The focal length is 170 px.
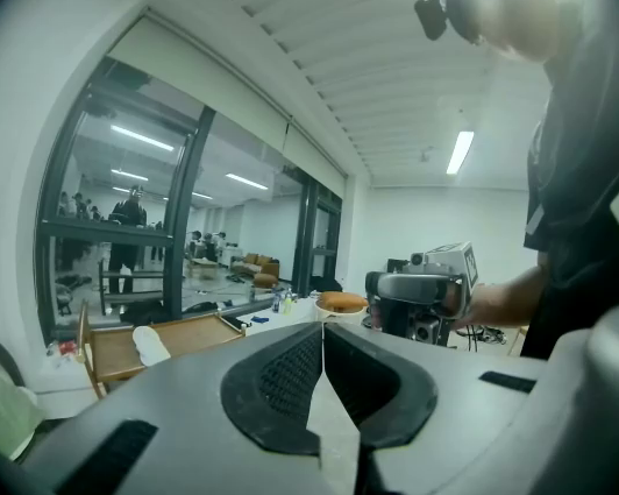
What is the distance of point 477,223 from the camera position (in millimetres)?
2734

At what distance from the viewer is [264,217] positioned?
2072 mm

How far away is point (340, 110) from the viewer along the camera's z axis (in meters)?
1.904

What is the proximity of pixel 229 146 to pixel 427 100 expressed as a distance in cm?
223.5

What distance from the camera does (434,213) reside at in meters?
3.173

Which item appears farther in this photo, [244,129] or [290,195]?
[290,195]

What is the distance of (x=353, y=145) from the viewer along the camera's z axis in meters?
2.663

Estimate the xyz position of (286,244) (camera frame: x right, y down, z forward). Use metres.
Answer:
(-0.324, -0.049, 2.486)

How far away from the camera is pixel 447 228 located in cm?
304.4

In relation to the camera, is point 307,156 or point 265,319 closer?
point 265,319

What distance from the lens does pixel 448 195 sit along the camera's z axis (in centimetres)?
304.8

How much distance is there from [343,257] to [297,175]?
5.519ft

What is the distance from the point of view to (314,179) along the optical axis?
2.479 metres

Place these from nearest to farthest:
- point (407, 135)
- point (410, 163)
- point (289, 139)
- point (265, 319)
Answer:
point (265, 319)
point (289, 139)
point (407, 135)
point (410, 163)

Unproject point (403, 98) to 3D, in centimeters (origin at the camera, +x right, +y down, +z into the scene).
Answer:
(106.6, -171.7, 147.0)

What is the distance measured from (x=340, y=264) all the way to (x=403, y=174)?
2.373 m

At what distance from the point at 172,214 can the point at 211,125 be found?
2.454 ft

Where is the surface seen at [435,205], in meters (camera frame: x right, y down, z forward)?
(2.696, -0.882, 3.172)

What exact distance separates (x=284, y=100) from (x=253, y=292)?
2.209m

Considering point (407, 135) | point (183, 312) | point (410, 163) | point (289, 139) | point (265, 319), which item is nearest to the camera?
point (183, 312)

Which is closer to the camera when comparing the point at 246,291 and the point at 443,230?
the point at 246,291

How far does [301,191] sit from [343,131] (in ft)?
3.770

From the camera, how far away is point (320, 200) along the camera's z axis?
2.666 metres
